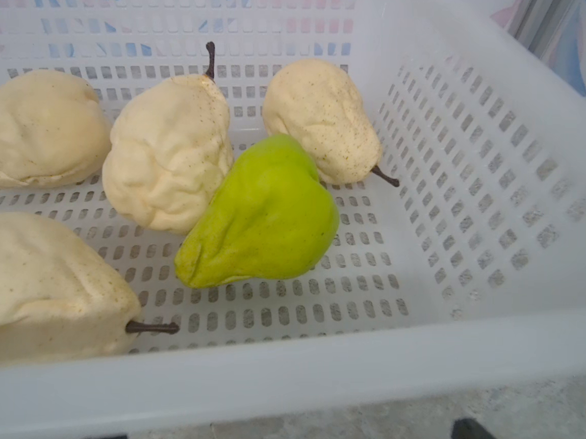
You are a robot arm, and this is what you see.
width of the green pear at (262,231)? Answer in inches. 2.4 in
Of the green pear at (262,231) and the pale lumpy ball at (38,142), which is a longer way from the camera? the pale lumpy ball
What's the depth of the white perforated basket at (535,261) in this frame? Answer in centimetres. 14.4 cm
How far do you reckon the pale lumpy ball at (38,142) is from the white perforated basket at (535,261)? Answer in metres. 0.268 m
